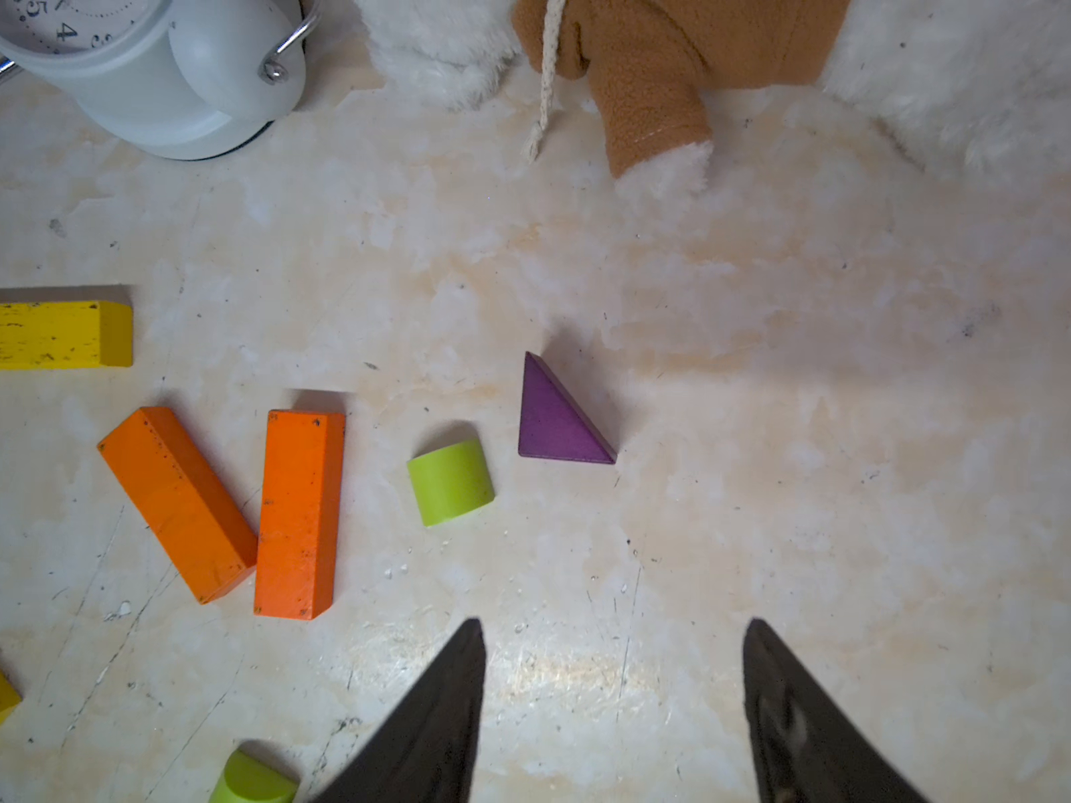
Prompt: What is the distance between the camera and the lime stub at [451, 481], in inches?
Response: around 8.2 in

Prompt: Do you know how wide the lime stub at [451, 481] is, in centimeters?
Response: around 3.4 cm

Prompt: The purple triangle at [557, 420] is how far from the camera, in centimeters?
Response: around 19.4 cm

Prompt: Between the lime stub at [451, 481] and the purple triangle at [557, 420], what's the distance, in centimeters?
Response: around 5.9 cm

